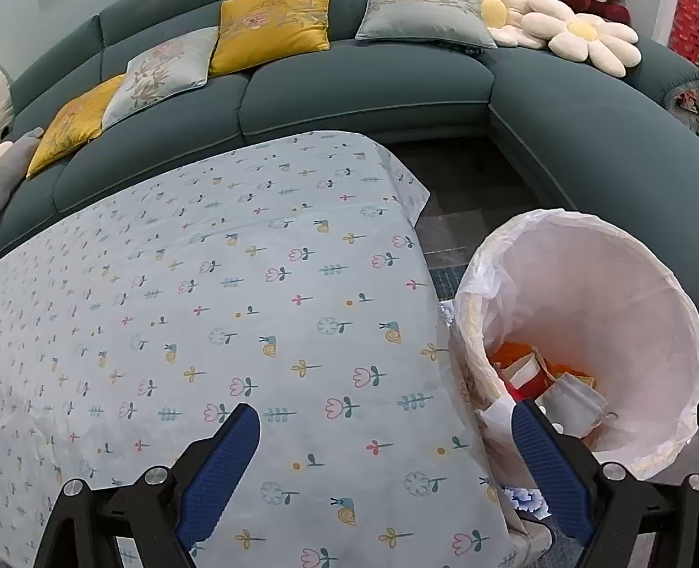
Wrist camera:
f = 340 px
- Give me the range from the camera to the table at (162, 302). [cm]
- Approx. 30.3 centimetres
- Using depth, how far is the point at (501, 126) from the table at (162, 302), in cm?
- Approx. 84.0 centimetres
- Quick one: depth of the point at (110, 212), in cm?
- Approx. 43.5 centimetres
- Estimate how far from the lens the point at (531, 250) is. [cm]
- Approx. 30.1 centimetres
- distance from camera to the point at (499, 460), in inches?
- Approx. 7.7 inches
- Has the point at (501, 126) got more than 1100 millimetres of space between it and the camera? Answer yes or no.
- No
